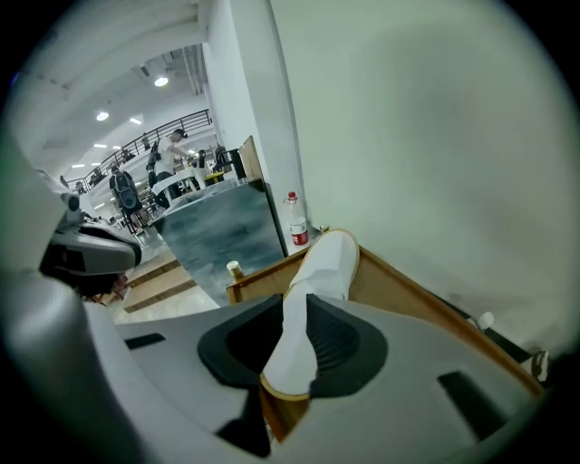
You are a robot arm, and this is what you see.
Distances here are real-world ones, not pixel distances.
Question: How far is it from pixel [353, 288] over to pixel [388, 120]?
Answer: Approximately 37.9 centimetres.

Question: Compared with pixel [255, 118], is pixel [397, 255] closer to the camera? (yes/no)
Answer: yes

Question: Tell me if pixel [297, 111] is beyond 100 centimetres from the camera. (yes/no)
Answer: no

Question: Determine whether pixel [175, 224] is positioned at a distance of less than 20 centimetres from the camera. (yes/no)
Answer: no

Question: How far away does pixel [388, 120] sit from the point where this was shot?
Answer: It's 22.9 centimetres away.

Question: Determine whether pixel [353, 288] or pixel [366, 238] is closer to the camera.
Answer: Pixel [353, 288] is nearer.

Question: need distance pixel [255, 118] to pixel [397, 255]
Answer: approx 71.8 centimetres

